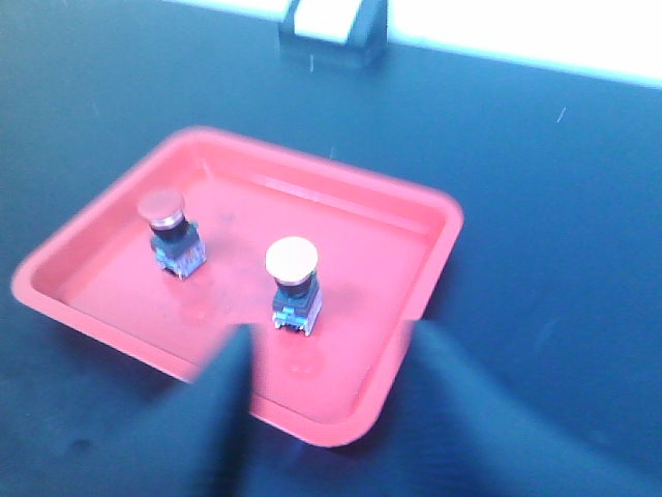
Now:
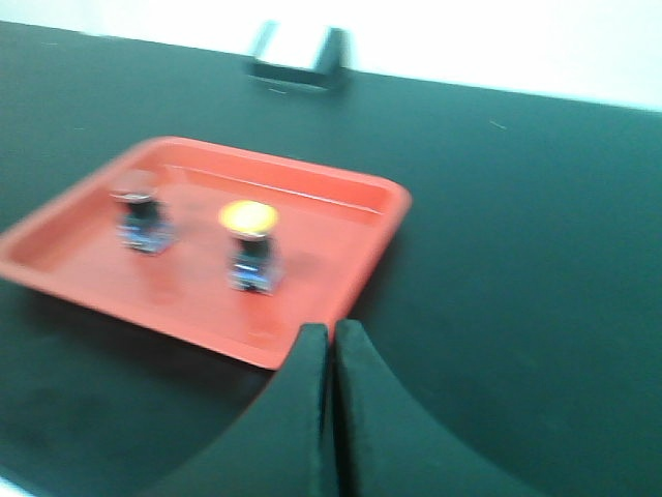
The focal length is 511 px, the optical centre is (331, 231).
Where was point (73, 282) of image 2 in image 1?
[102, 310]
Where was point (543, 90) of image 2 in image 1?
[608, 71]
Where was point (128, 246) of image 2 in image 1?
[158, 267]
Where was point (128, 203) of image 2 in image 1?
[157, 229]
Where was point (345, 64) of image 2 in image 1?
[381, 35]
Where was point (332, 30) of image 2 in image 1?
out of view
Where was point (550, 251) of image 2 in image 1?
[621, 285]
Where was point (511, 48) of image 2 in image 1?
[575, 23]
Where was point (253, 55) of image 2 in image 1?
[283, 22]
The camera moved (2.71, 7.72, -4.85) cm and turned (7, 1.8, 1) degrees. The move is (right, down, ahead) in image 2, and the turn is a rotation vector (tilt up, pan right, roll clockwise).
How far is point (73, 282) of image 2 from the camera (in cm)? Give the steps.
Same point in image 1: (102, 310)
Lens distortion: small
Without the rotation = (102, 310) rotated by (-7, -1.8, -1) degrees = (78, 382)
Parallax in y = 382 - 282 = 100 px
Pixels from centre = 382 - 231 = 151 px
Depth = (focal length * move down - pixels from centre * move ahead) / parallax = (511 * 7.72 - 151 * (-4.85)) / 100 = (3944.92 - (-732.35)) / 100 = 4677.27 / 100 = 46.8 cm
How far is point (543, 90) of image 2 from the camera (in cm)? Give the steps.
Same point in image 1: (608, 71)
Lens distortion: small
Without the rotation = (608, 71) rotated by (-7, -1.8, -1) degrees = (578, 135)
Parallax in y = 135 - 90 = 45 px
Pixels from centre = 135 - 231 = -96 px
Depth = (focal length * move down - pixels from centre * move ahead) / parallax = (511 * 7.72 - (-96) * (-4.85)) / 45 = (3944.92 - 465.6) / 45 = 3479.32 / 45 = 77.3 cm
